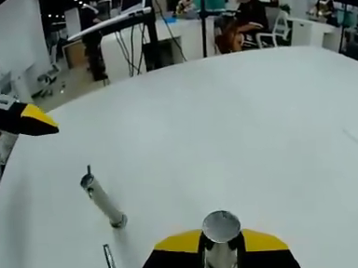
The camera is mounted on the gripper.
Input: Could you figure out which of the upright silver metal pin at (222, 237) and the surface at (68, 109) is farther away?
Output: The surface at (68, 109)
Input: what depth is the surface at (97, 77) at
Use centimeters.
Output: About 326 centimeters
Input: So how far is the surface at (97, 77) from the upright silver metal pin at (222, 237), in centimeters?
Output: About 368 centimeters
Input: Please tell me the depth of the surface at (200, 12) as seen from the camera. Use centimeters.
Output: About 148 centimeters
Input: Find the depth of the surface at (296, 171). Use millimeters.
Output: About 185 millimeters
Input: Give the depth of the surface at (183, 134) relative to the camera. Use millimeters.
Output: About 269 millimeters
